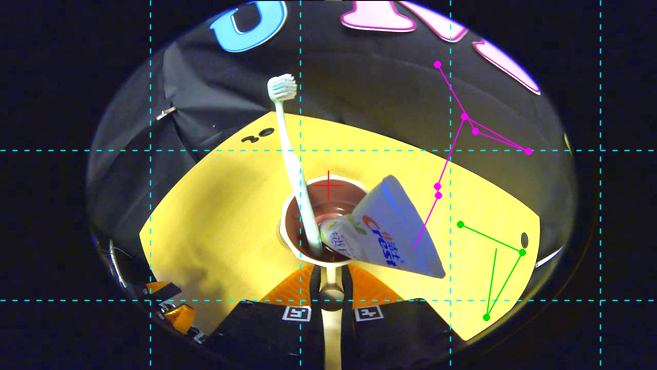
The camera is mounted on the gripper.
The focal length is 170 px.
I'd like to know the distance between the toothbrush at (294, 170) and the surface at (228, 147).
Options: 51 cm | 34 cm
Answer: 51 cm
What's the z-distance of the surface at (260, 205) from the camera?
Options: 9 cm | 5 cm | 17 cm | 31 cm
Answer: 31 cm
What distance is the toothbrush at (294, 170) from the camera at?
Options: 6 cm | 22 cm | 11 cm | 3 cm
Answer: 11 cm
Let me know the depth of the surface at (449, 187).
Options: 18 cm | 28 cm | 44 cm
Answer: 28 cm
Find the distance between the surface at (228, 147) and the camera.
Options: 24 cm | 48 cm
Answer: 48 cm
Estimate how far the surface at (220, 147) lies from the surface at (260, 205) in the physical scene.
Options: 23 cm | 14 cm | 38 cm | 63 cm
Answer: 38 cm
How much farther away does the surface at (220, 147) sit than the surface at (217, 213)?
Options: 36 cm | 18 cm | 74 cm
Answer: 18 cm
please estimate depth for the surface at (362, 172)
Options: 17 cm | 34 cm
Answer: 34 cm
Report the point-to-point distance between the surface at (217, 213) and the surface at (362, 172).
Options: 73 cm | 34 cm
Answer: 34 cm
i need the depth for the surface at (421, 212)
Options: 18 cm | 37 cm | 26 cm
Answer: 26 cm
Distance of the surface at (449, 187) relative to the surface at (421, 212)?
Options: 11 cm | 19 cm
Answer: 11 cm
